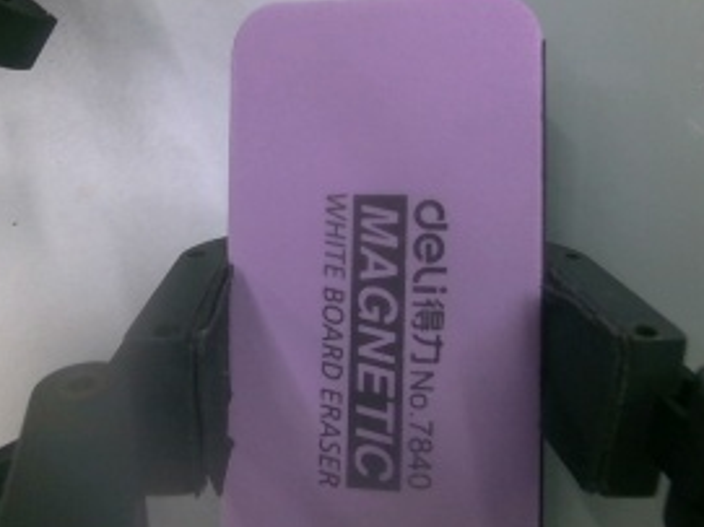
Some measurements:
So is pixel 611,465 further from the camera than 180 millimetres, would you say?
No

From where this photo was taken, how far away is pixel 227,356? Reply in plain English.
Looks like 85 millimetres.

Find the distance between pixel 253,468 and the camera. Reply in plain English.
Estimated at 87 millimetres.

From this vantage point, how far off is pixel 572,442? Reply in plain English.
The camera is 78 millimetres from pixel 572,442.

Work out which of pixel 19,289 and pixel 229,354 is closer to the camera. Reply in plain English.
Pixel 229,354, I think.

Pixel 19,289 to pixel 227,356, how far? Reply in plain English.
About 97 millimetres apart.

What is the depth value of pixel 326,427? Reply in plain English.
Roughly 85 millimetres from the viewpoint.

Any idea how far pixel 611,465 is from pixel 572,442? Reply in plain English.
Roughly 6 millimetres in a straight line.

